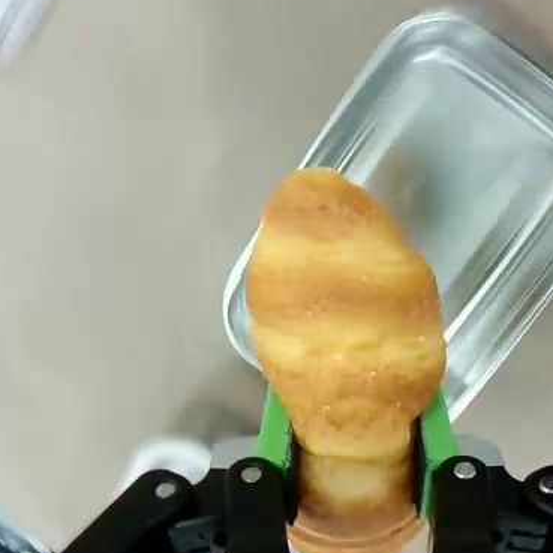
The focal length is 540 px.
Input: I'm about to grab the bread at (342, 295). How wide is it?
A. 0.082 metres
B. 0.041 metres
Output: B.
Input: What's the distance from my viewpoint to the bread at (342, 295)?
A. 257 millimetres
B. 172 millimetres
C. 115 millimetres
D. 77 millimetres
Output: C.
